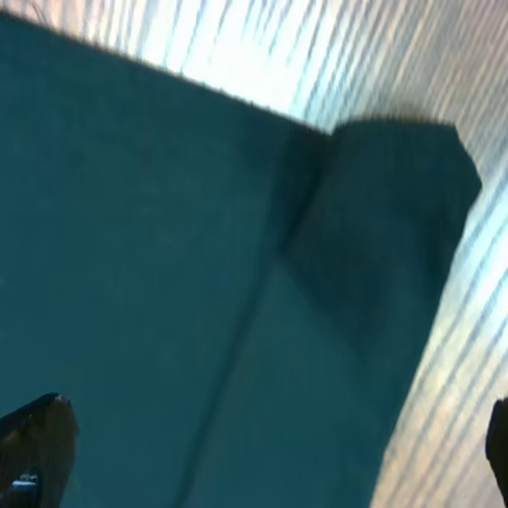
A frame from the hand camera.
Measured from the fingertips, the dark cloth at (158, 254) is 161 mm away.
